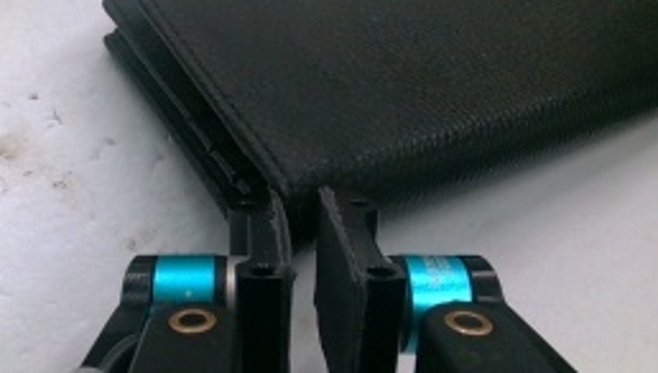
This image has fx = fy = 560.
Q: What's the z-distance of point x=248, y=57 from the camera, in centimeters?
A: Approximately 13.2 cm.
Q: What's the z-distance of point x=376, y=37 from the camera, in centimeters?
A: Approximately 15.7 cm.
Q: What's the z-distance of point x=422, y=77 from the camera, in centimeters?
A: Approximately 14.7 cm.
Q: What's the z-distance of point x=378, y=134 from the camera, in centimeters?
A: Approximately 12.4 cm.
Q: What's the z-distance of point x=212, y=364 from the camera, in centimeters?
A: Approximately 6.2 cm.
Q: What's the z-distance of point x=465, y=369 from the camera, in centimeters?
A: Approximately 6.5 cm.
